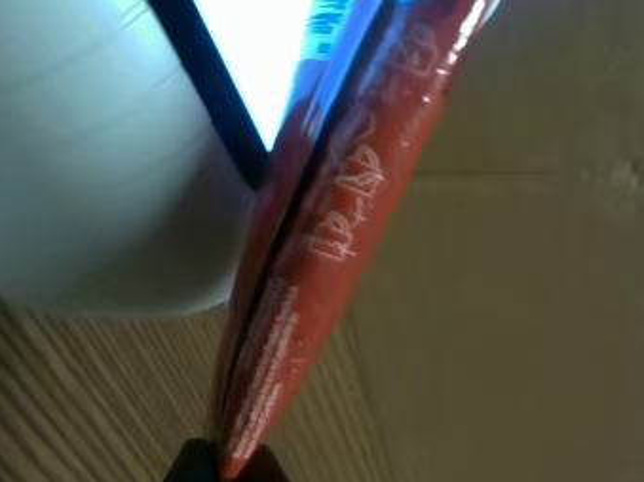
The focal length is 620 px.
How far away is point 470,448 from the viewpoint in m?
0.334

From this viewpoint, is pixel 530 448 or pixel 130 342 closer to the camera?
pixel 130 342

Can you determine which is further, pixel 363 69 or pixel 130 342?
pixel 130 342

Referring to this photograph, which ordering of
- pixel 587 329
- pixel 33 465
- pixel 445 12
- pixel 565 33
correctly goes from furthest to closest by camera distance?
pixel 587 329, pixel 565 33, pixel 33 465, pixel 445 12

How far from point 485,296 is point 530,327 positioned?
0.072 feet

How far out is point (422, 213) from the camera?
9.90 inches

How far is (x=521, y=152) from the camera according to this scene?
0.219 metres

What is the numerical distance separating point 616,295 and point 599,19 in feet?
0.336

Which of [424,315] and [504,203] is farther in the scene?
[424,315]

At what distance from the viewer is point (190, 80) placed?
0.082 m

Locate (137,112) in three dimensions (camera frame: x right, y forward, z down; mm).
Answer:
(-24, 79, -17)

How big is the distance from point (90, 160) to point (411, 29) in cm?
4.5

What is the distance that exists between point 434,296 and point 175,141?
0.208 m

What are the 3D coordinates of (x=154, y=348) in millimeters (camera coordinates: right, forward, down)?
(-49, 175, 31)

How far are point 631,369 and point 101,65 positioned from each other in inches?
9.66

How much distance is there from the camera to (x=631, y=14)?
181 mm

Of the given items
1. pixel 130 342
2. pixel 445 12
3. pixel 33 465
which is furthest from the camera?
pixel 130 342

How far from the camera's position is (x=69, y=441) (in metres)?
0.149

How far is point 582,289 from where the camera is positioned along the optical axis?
0.799 ft

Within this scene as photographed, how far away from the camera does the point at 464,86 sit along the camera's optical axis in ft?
0.697

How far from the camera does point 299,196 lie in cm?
8.2

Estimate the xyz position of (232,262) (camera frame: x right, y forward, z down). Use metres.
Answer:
(-0.015, 0.102, 0.004)

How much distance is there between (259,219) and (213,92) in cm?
1.9
